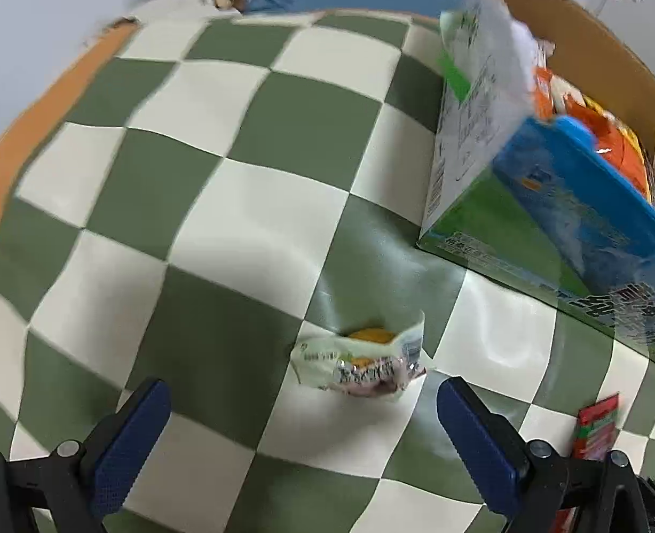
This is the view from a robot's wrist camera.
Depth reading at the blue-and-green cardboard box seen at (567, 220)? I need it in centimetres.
The blue-and-green cardboard box seen at (567, 220) appears at a camera distance of 10.7 centimeters.
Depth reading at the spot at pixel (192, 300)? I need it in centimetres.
The spot at pixel (192, 300) appears at a camera distance of 16.5 centimeters.
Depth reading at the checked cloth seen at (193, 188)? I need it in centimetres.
The checked cloth seen at (193, 188) appears at a camera distance of 17.9 centimeters.
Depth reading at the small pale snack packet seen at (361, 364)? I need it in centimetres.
The small pale snack packet seen at (361, 364) appears at a camera distance of 15.7 centimeters.
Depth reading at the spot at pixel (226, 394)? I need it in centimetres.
The spot at pixel (226, 394) appears at a camera distance of 15.7 centimeters.
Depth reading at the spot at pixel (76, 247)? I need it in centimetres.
The spot at pixel (76, 247) appears at a camera distance of 16.6 centimeters.
